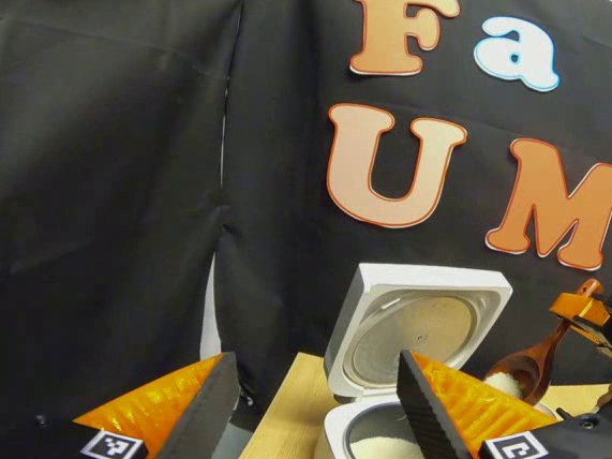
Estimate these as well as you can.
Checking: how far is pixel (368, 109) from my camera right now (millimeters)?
Depth: 748 millimeters.

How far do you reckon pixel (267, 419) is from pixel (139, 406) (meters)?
It comes to 0.576 meters.

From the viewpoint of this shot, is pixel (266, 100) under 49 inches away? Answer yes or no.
yes

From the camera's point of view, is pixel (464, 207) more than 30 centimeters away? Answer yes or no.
yes

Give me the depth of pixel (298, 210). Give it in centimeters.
88.8 centimeters.

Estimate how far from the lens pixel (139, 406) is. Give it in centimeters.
Close to 9.7 centimeters.

